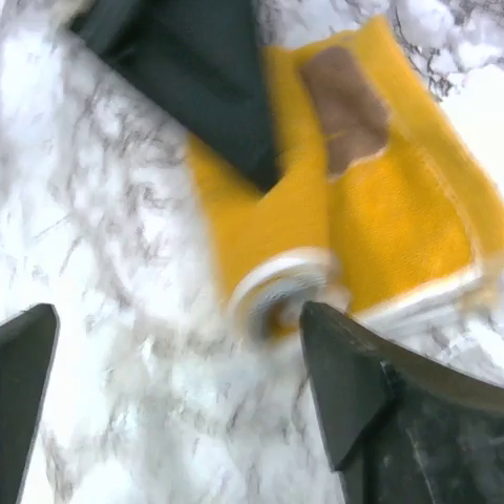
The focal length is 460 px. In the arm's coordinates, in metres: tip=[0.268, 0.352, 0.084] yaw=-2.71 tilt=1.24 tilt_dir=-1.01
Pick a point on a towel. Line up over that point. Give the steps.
Towel: pixel (378, 235)
Where the gripper would land: (235, 342)
Offset right in the image: about 0.066 m
Offset up in the image: about 0.037 m
Image right, in the arm's axes = (cos(yaw), sin(yaw)) = (cos(-2.71), sin(-2.71)) = (-0.908, -0.418)
Image up, in the arm's axes = (-sin(yaw), cos(yaw)) = (0.418, -0.908)
Move = offset right * image right + offset up * image up = 0.066 * (-0.908, -0.418) + 0.037 * (0.418, -0.908) = (-0.044, -0.061) m
Target = tip + move = (0.268, 0.352) + (-0.044, -0.061) = (0.224, 0.291) m
Length of the move = sqrt((-0.044)^2 + (-0.061)^2) = 0.075 m
Lined up before the move (within 0.02 m)? 0.075 >= 0.02, so no
